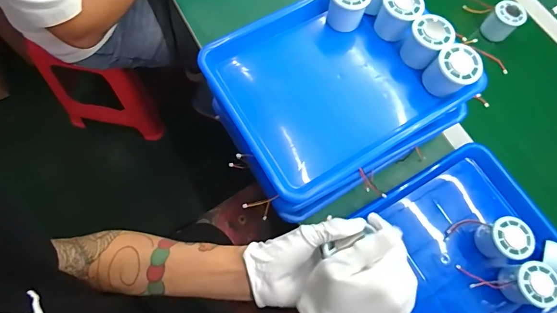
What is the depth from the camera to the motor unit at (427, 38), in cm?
50.7
